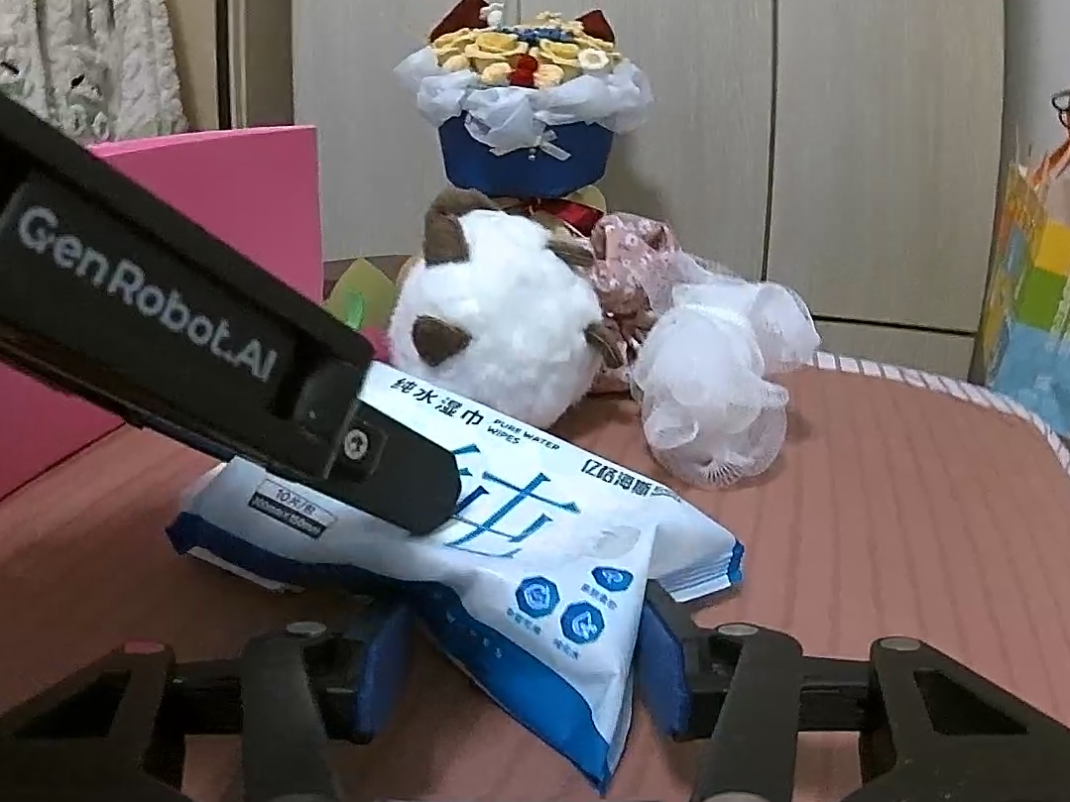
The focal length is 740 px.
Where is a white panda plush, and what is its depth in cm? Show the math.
Position in the image: (498, 320)
Edge pixels: (406, 268), (607, 352)
Span in the image = sqrt((607 - 406)^2 + (352 - 268)^2) = 218 px
True span: about 7.6 cm
Depth = focal length * true span / span in the image = 740 * 7.6 / 218 = 25.8 cm
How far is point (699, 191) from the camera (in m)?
0.963
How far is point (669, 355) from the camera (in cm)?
23.4
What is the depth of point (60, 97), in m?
0.906
